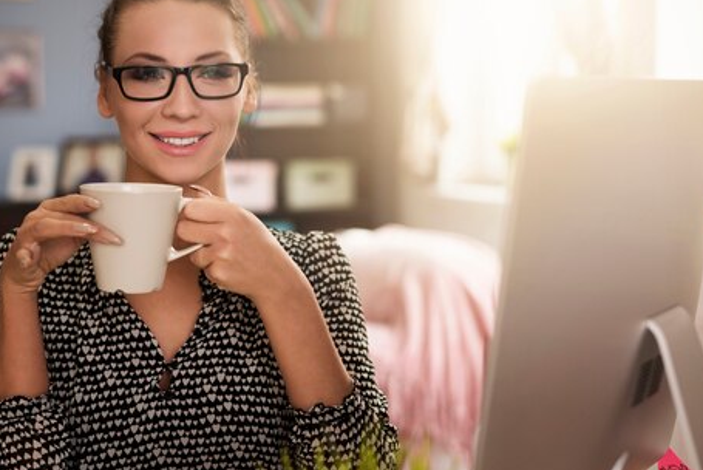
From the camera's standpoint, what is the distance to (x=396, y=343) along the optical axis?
8.41ft

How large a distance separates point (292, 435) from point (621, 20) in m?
1.74

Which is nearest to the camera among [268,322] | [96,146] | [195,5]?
[268,322]

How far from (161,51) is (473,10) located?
2.66 metres

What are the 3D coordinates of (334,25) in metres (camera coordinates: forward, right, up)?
(4.27, -0.08, 0.93)

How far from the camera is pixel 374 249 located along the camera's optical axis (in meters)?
2.87

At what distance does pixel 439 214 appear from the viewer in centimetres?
373

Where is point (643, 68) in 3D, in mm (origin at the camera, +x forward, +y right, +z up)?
(2389, 713, 406)

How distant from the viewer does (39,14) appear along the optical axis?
4.00m

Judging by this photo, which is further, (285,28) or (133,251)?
(285,28)

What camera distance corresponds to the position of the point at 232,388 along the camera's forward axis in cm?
118

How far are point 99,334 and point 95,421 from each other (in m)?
0.11

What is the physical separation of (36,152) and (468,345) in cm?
228

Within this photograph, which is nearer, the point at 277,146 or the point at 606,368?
the point at 606,368

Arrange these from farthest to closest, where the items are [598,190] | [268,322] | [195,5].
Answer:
[195,5] → [268,322] → [598,190]

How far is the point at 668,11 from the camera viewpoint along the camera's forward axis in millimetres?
2343

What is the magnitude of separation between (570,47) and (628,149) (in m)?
2.13

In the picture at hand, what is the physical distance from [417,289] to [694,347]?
1.88 meters

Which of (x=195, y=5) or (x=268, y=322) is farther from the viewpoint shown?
(x=195, y=5)

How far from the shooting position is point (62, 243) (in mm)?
945

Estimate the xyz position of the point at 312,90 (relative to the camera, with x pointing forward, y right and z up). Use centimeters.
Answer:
(421, -17, 63)

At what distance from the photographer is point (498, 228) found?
3.14 meters

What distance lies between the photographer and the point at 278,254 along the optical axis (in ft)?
3.21
